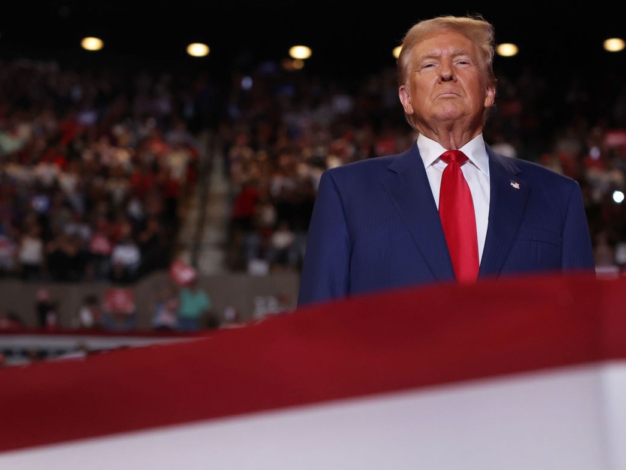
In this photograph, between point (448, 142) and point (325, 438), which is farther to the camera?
point (448, 142)

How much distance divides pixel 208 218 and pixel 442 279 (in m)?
12.8

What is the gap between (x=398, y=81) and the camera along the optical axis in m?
2.41

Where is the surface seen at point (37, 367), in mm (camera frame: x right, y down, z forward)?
(-364, 174, 1430)

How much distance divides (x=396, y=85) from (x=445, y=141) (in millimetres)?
17619

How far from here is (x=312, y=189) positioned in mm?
14325

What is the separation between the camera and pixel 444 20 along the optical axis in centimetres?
235

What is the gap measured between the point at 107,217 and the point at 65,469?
1279cm

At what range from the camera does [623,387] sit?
1.08m

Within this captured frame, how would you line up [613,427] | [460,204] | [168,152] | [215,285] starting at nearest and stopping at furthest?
[613,427], [460,204], [215,285], [168,152]

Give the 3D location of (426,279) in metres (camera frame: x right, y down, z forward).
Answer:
(0.23, 0.09, 2.12)

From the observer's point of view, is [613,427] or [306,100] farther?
[306,100]

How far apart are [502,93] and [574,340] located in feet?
58.6

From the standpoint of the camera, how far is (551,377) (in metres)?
1.11

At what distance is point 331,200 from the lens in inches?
89.3

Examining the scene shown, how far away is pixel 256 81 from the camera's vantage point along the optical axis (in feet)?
66.7

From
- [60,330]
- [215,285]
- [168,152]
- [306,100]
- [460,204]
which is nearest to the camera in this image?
[460,204]

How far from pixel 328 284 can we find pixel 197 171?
560 inches

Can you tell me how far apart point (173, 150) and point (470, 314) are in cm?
1563

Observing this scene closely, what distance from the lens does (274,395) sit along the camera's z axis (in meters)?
1.23

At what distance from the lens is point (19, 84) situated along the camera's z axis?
765 inches

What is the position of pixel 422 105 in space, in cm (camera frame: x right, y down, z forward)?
(24, -28, 232)

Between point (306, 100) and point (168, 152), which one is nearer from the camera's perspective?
point (168, 152)
